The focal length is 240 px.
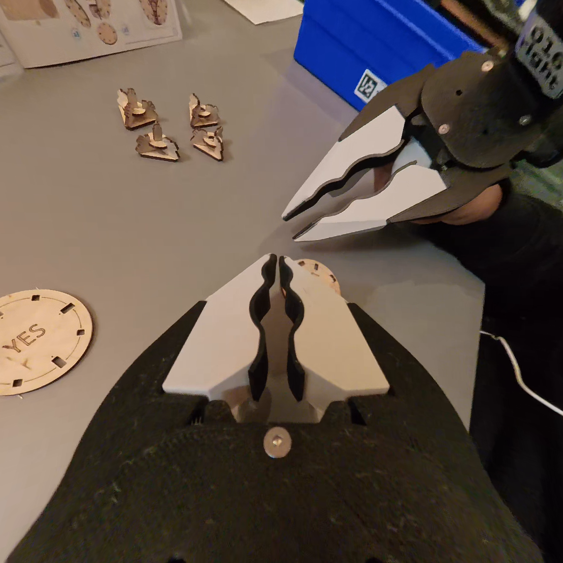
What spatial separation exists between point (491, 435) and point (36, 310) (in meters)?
0.32

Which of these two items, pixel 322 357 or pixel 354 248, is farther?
pixel 354 248

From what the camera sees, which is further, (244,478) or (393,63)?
(393,63)

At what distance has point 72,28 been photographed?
0.20m

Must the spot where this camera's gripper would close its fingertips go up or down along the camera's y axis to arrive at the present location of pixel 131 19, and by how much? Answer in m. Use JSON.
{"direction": "up", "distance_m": 0.250}

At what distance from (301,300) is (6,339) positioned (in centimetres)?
14.7

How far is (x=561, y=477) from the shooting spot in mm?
147

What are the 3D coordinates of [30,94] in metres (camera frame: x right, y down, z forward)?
(-0.196, -0.146, 0.184)

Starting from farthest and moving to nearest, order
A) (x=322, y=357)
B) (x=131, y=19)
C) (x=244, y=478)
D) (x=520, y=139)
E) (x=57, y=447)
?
(x=131, y=19) → (x=520, y=139) → (x=57, y=447) → (x=322, y=357) → (x=244, y=478)

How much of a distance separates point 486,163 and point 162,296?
21.6 cm

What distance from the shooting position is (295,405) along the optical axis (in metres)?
0.15

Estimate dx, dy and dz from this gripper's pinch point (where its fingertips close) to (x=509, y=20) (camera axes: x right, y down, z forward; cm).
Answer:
(94.2, -106.3, 82.2)

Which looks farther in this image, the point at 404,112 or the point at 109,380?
the point at 404,112

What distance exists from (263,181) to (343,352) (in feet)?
0.66

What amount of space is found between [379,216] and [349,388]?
0.12m

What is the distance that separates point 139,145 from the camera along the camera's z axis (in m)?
0.19

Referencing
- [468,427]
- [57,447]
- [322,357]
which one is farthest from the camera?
[468,427]

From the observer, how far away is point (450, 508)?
4.2 centimetres

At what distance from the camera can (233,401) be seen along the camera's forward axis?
6.8cm

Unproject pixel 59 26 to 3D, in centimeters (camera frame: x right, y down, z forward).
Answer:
(-18.5, -21.3, 19.7)

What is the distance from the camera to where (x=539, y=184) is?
2634mm

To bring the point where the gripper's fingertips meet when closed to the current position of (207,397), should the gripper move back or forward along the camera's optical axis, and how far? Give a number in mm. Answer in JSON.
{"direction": "back", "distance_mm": 90}

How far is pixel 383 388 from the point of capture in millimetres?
65

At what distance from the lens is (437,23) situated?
1.273 feet

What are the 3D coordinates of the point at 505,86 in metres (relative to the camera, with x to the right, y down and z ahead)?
(0.132, -0.115, 0.139)

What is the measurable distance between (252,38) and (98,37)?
229 mm

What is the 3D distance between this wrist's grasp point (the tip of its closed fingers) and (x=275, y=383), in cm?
8.1
